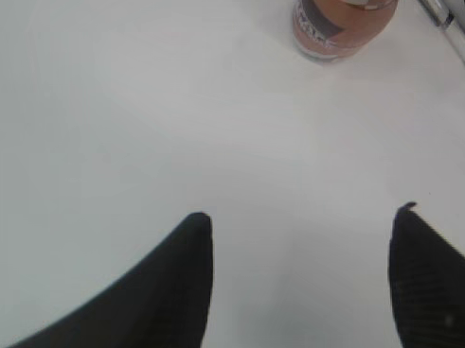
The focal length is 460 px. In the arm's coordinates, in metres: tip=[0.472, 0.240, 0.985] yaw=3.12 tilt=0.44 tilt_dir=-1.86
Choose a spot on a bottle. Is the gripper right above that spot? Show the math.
Bottle: pixel (346, 5)
Where the gripper would land: (259, 182)
Error right in the picture ≈ 0.039 m
Error up in the picture ≈ 0.102 m
Picture right, in the arm's axes = (cos(yaw), sin(yaw)) = (cos(3.12), sin(3.12)) = (-1.000, 0.022)
Picture up, in the arm's axes = (-sin(yaw), cos(yaw)) = (-0.022, -1.000)
Move = error right · picture right + error up · picture up = 0.039 · (-1.000, 0.022) + 0.102 · (-0.022, -1.000) = (-0.041, -0.101) m
New position = tip + move = (0.472, 0.240) + (-0.041, -0.101) = (0.431, 0.139) m
Distance to move = √((-0.041)² + (-0.101)²) = 0.109 m
Lined up (within 0.02 m)? 0.109 ≥ 0.02, so no
